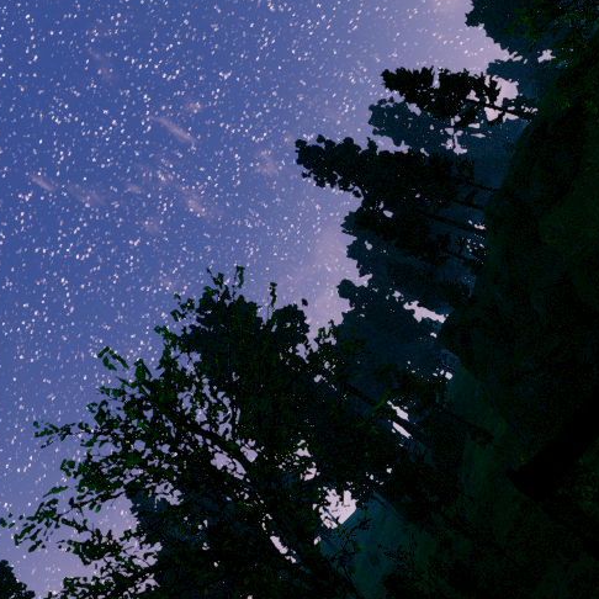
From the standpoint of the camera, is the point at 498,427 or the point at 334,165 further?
the point at 334,165

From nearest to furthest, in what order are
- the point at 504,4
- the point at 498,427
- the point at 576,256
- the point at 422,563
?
1. the point at 576,256
2. the point at 498,427
3. the point at 422,563
4. the point at 504,4

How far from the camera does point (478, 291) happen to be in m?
42.6

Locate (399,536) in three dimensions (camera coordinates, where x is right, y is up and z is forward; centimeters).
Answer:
(2011, -4727, 8109)

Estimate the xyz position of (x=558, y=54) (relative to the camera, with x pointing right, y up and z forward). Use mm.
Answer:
(10957, 10371, 16322)

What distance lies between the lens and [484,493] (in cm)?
3924

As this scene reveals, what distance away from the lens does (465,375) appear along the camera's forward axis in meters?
71.3

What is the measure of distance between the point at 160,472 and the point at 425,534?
7049 centimetres

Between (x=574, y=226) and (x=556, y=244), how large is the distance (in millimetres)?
2381

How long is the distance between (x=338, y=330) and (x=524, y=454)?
2595cm

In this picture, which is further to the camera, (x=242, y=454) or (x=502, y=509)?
(x=502, y=509)

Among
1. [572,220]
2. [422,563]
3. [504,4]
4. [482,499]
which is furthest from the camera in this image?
[504,4]

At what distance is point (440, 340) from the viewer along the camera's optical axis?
4507 cm

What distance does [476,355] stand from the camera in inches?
1525

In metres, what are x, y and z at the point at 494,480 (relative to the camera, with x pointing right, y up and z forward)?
(18.38, -16.88, 37.95)

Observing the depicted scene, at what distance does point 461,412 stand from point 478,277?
35383 mm

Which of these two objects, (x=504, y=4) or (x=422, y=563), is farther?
(x=504, y=4)

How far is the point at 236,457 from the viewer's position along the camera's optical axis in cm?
1387

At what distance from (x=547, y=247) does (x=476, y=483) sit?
29258mm

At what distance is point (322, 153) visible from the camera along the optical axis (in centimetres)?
7218

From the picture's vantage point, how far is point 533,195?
31290 mm

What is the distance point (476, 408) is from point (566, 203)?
129 ft

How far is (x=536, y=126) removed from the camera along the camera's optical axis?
30022 millimetres
